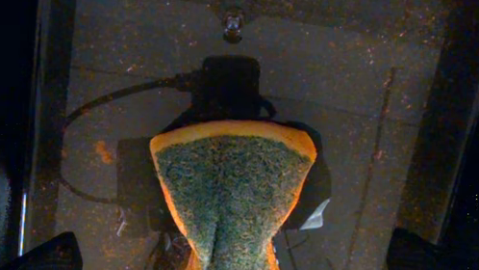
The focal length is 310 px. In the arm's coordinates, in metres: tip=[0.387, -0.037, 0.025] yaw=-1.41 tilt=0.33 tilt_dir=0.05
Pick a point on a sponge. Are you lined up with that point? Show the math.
Sponge: at (231, 203)
Where the gripper would land: (233, 241)
Gap right in the picture ≈ -0.001 m
Gap up in the picture ≈ 0.012 m
Picture right, in the arm's axes = (cos(yaw), sin(yaw)) = (cos(-1.41), sin(-1.41)) = (0.160, -0.987)
Picture up, in the arm's axes = (-sin(yaw), cos(yaw)) = (0.987, 0.160)
Move = gap right * picture right + gap up * picture up = -0.001 * (0.160, -0.987) + 0.012 * (0.987, 0.160) = (0.012, 0.003) m
New position = tip + move = (0.387, -0.037) + (0.012, 0.003) = (0.399, -0.034) m
Distance to move = sqrt(0.012^2 + 0.003^2) = 0.012 m
Lined up (within 0.02 m)? 0.012 < 0.02, so yes
